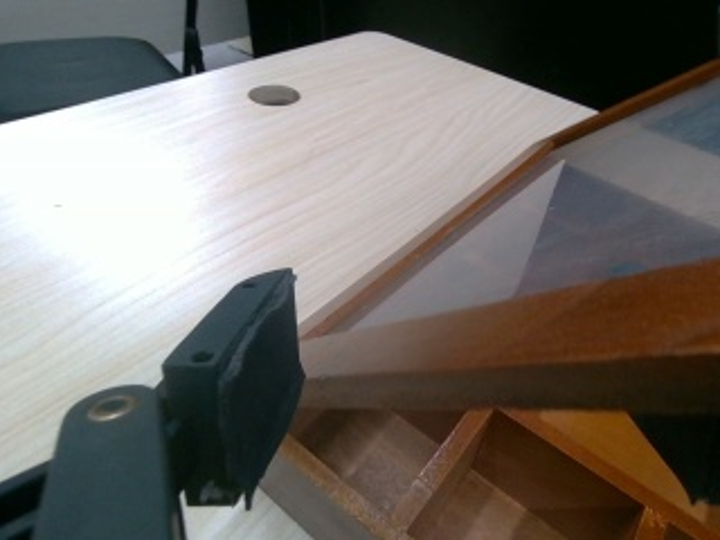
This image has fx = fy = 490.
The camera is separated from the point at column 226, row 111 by 45.5 centimetres.
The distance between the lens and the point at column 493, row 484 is 20.4 centimetres.
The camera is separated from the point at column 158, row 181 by 36.6 centimetres.
